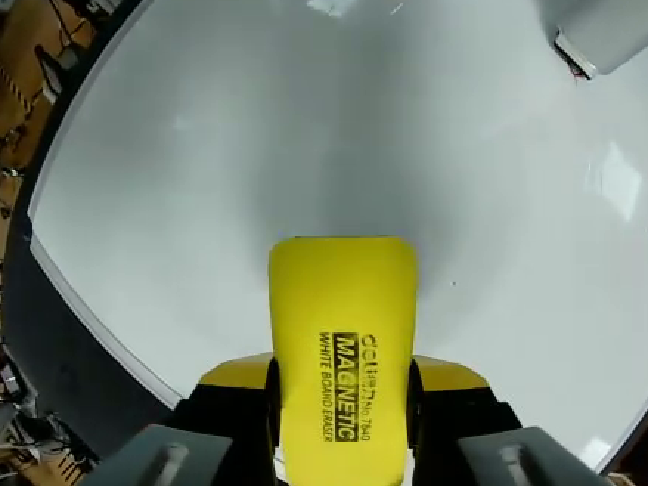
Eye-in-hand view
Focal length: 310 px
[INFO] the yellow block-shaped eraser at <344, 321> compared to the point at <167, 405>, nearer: The yellow block-shaped eraser at <344, 321>.
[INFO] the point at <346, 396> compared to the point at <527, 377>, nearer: The point at <346, 396>.
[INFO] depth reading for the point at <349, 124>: 15.6 cm.
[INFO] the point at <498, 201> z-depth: 15.0 cm.
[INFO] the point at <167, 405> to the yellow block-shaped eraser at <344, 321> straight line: 16.7 cm.
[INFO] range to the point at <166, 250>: 16.9 cm.
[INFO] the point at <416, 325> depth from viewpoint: 15.9 cm.
